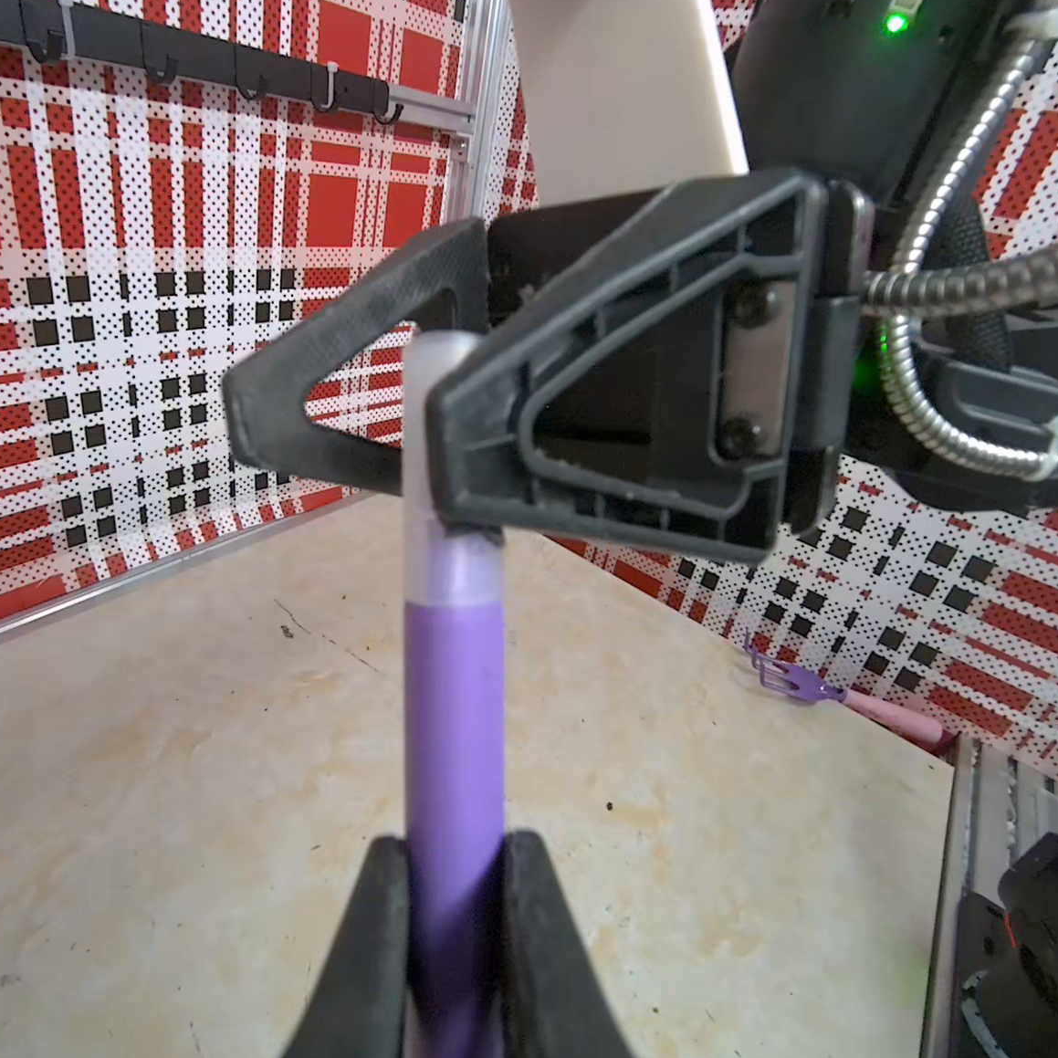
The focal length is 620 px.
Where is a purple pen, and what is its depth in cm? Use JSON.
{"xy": [451, 560], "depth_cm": 8.1}
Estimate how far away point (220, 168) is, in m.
0.584
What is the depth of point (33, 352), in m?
0.539
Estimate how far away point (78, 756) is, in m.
0.471
